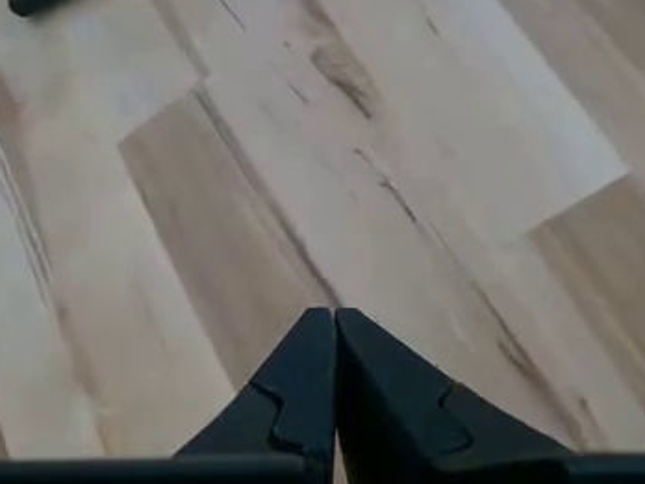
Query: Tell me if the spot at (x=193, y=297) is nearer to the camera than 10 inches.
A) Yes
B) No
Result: A) Yes
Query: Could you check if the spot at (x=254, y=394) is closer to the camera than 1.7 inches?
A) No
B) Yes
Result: A) No
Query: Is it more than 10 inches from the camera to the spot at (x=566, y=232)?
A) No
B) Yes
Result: A) No
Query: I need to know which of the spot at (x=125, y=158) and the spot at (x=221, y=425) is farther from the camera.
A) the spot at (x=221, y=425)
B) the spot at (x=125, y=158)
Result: B) the spot at (x=125, y=158)
